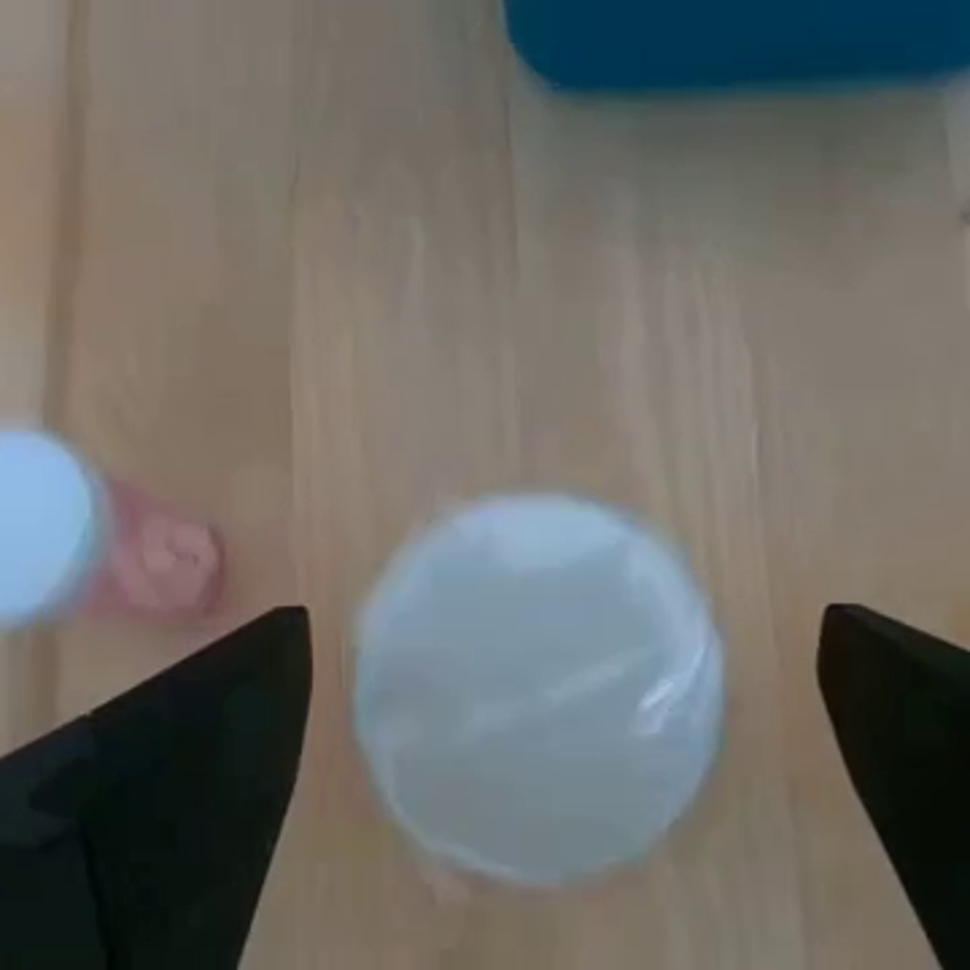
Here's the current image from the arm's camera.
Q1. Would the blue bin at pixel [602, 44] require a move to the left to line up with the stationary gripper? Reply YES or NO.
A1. YES

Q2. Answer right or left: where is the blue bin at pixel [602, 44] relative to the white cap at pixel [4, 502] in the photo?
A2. right

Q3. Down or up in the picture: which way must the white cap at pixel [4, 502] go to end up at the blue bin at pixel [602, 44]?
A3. up

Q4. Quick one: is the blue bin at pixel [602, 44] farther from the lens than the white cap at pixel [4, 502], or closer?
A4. farther

